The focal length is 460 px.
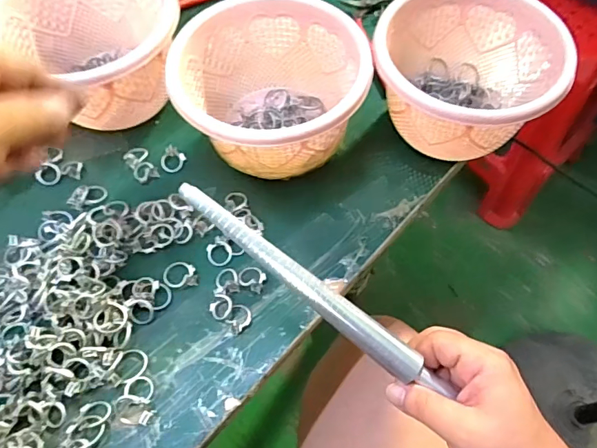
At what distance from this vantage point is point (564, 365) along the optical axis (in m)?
0.976

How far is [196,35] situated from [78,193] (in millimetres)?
161

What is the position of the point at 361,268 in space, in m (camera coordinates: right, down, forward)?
(0.051, 0.035, 0.359)

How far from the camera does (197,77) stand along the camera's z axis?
0.386 meters

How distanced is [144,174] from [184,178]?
0.033 meters

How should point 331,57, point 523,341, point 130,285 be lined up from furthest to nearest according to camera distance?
point 523,341 → point 331,57 → point 130,285

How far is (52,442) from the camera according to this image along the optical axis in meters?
0.305

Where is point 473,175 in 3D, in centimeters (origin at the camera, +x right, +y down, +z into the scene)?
(42.3, -11.6, 108.6)

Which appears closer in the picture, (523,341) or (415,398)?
(415,398)

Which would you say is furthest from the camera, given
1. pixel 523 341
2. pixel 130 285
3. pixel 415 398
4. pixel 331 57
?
pixel 523 341

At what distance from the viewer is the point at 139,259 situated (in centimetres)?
36.8

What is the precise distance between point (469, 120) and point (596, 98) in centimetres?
88.1

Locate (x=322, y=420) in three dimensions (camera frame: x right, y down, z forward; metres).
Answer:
(0.026, 0.203, 0.458)

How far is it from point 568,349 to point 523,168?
0.423 m

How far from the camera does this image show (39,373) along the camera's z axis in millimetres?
321

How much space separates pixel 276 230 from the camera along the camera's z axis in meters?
0.376

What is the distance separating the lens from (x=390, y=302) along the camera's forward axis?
1125mm

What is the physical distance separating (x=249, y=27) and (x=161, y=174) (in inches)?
5.74

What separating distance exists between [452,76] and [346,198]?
0.540ft

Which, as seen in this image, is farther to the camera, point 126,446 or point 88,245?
point 88,245

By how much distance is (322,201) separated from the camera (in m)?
0.391

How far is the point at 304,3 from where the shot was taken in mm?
380

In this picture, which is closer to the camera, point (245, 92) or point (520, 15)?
point (520, 15)
